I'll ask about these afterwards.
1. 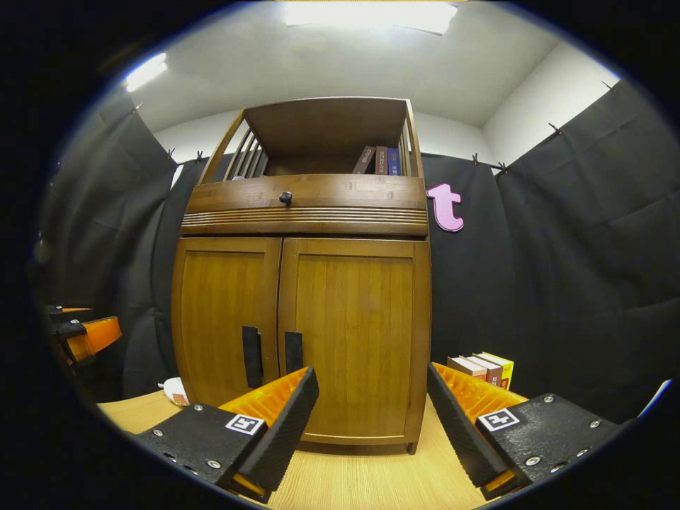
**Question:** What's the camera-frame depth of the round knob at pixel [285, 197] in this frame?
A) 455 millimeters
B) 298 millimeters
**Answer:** A

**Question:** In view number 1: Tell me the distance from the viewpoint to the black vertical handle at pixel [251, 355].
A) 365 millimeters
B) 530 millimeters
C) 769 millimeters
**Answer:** A

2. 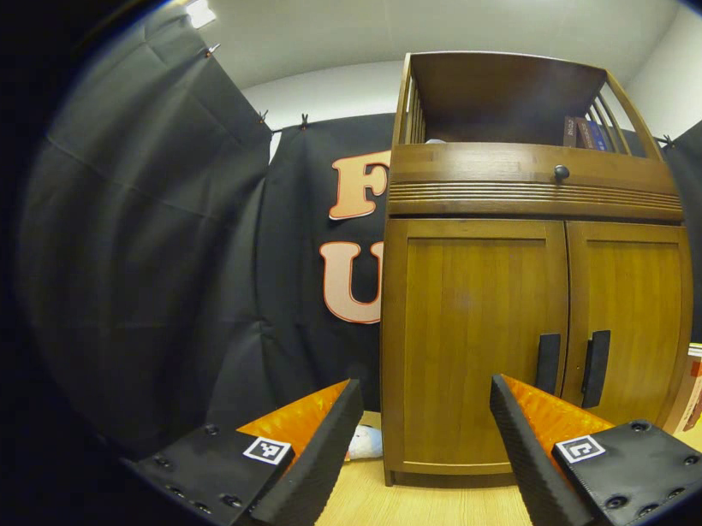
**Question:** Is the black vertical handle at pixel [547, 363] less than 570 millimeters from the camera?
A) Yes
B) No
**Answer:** A

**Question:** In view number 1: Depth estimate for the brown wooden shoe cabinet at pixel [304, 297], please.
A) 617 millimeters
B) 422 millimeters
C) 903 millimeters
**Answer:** B

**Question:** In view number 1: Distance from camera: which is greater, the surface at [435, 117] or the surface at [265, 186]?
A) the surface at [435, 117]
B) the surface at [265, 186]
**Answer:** A

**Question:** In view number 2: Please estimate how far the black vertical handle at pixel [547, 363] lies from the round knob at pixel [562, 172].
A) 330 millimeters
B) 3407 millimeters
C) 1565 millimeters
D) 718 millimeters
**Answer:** A

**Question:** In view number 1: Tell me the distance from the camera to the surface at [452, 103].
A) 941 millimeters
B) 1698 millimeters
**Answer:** B

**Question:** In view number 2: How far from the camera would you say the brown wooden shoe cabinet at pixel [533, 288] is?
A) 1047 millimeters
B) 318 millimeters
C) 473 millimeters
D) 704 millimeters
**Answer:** B

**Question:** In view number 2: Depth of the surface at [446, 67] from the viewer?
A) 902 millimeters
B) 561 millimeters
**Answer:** B

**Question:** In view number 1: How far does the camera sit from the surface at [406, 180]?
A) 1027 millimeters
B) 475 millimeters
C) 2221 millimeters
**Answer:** B

